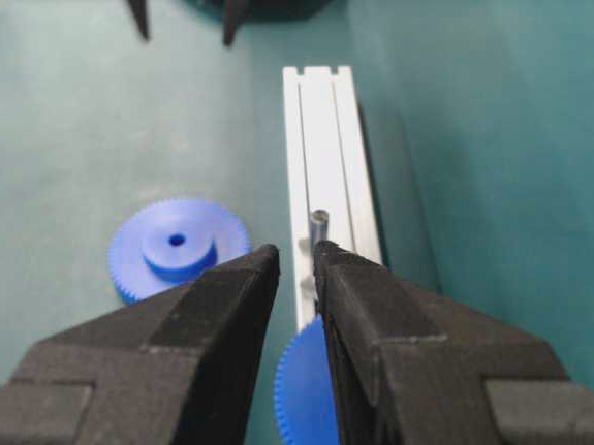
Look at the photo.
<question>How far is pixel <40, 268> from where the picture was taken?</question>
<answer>47.8 cm.</answer>
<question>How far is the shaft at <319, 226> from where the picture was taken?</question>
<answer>40.3 cm.</answer>
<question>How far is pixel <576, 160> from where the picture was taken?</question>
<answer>54.8 cm.</answer>
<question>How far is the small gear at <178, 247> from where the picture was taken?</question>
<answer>46.1 cm.</answer>
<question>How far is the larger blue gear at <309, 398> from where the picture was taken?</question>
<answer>35.7 cm.</answer>
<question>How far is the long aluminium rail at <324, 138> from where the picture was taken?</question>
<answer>53.8 cm.</answer>
